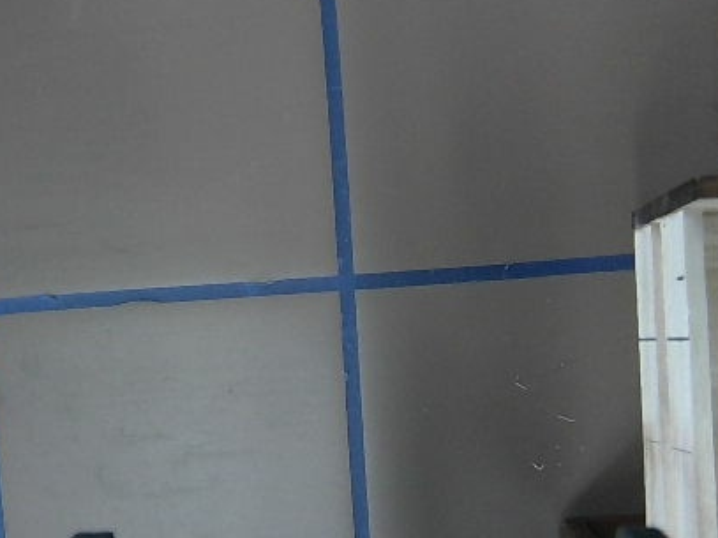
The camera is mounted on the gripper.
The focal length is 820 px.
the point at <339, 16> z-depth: 53.3 centimetres
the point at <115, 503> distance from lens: 51.9 centimetres
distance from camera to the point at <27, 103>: 53.2 centimetres
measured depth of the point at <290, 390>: 52.2 centimetres
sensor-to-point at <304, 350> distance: 52.3 centimetres
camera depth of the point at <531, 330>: 52.4 centimetres
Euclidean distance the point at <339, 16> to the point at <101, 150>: 17.7 centimetres
